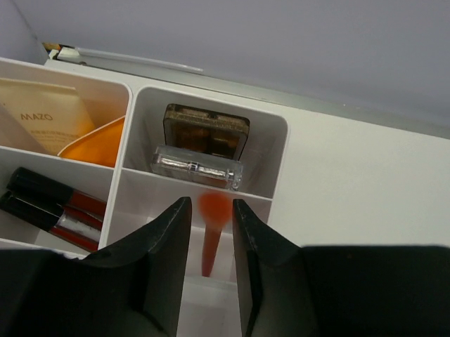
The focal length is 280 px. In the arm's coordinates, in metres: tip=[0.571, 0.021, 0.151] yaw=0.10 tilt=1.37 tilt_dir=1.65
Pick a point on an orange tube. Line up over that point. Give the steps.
Orange tube: at (98, 144)
Spot straight below the gripper: (201, 249)
Offset right in the image ≈ -0.072 m
Offset up in the image ≈ 0.040 m
Image right, in the arm's axes = (cos(yaw), sin(yaw)) = (cos(0.10), sin(0.10)) = (0.995, 0.100)
Image up, in the arm's axes = (-sin(yaw), cos(yaw)) = (-0.100, 0.995)
Move = offset right · image right + offset up · image up = -0.072 · (0.995, 0.100) + 0.040 · (-0.100, 0.995) = (-0.076, 0.033) m
New position = tip + move = (0.571, 0.021) + (-0.076, 0.033) = (0.495, 0.054) m
Distance to move = √((-0.076)² + 0.033²) = 0.083 m
Lined up to begin with (within 0.02 m)? 0.083 ≥ 0.02, so no
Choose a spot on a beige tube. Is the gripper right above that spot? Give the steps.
Beige tube: at (49, 119)
Spot straight below the gripper: (201, 249)
Offset right in the image ≈ -0.100 m
Offset up in the image ≈ 0.050 m
Image right, in the arm's axes = (cos(yaw), sin(yaw)) = (cos(0.10), sin(0.10)) = (0.995, 0.100)
Image up, in the arm's axes = (-sin(yaw), cos(yaw)) = (-0.100, 0.995)
Move = offset right · image right + offset up · image up = -0.100 · (0.995, 0.100) + 0.050 · (-0.100, 0.995) = (-0.105, 0.040) m
New position = tip + move = (0.571, 0.021) + (-0.105, 0.040) = (0.466, 0.061) m
Distance to move = √((-0.105)² + 0.040²) = 0.112 m
Lined up (within 0.02 m)? 0.112 ≥ 0.02, so no
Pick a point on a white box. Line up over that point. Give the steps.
White box: at (281, 133)
Spot straight below the gripper: (201, 249)
Offset right in the image ≈ 0.042 m
Offset up in the image ≈ 0.047 m
Image right, in the arm's axes = (cos(yaw), sin(yaw)) = (cos(0.10), sin(0.10)) = (0.995, 0.100)
Image up, in the arm's axes = (-sin(yaw), cos(yaw)) = (-0.100, 0.995)
Move = offset right · image right + offset up · image up = 0.042 · (0.995, 0.100) + 0.047 · (-0.100, 0.995) = (0.037, 0.051) m
New position = tip + move = (0.571, 0.021) + (0.037, 0.051) = (0.608, 0.072) m
Distance to move = √(0.037² + 0.051²) = 0.063 m
Lined up to begin with (within 0.02 m)? 0.063 ≥ 0.02, so no
